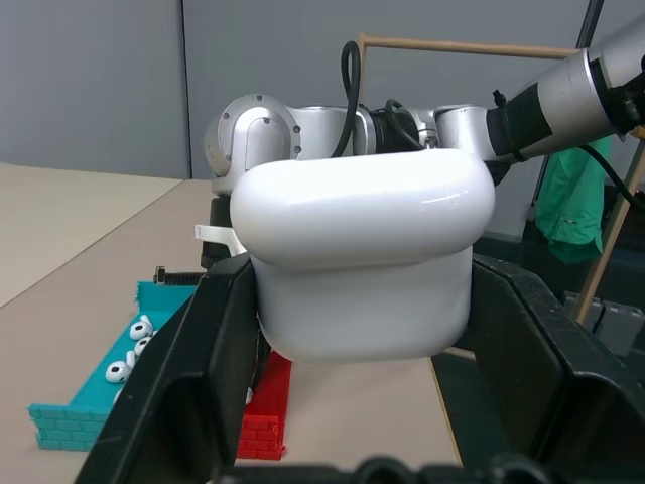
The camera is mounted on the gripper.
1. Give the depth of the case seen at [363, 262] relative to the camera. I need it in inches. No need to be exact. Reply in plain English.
In this image, the depth of the case seen at [363, 262] is roughly 3 in.
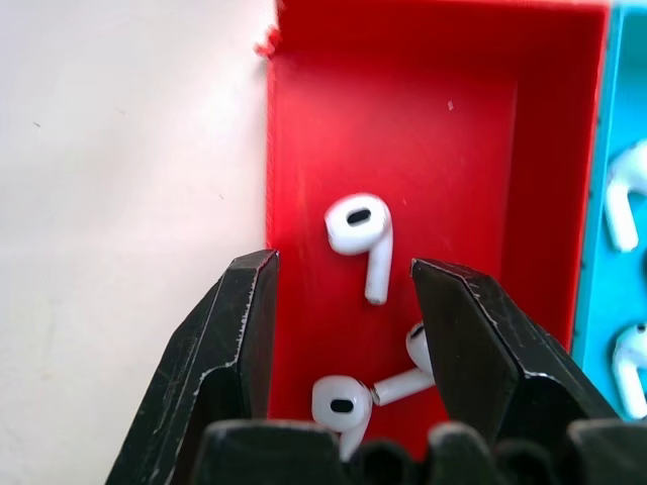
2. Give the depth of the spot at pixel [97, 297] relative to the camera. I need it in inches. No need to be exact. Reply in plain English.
In this image, the depth of the spot at pixel [97, 297] is roughly 5 in.
